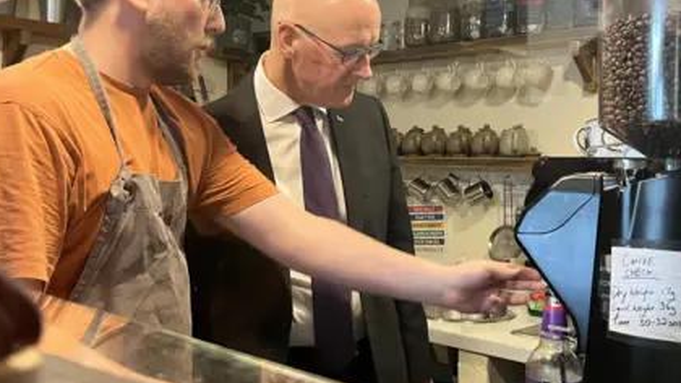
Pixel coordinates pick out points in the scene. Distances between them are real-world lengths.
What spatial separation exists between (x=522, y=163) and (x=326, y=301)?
123 centimetres

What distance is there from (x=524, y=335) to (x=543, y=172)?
95 centimetres

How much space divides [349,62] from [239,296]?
330 mm

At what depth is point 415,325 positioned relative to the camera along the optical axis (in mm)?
1488

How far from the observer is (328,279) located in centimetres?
104

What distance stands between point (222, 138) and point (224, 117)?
0.51ft

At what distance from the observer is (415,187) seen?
2.15 meters

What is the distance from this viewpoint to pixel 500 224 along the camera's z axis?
2.14 metres

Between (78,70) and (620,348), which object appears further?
(78,70)

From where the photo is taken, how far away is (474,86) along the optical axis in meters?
2.28

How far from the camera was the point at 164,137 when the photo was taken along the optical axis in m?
0.93

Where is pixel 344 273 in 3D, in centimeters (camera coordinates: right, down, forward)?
(1, 10, 101)

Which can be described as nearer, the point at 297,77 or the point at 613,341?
the point at 613,341

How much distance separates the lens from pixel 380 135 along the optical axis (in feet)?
4.46

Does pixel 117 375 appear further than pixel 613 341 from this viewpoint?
No

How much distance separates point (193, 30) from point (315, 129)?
305mm

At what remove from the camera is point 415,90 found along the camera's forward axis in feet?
6.78

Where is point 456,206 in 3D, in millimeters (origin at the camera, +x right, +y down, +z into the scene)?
(311, 41, 2212)

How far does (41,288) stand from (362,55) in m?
0.51

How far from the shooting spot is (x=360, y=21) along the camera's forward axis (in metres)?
1.00

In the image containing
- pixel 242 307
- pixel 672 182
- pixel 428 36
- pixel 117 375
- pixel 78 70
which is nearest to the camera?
pixel 117 375

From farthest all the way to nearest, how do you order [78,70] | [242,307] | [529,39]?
[529,39] → [242,307] → [78,70]

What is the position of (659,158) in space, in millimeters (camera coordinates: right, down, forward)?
(241, -25, 618)
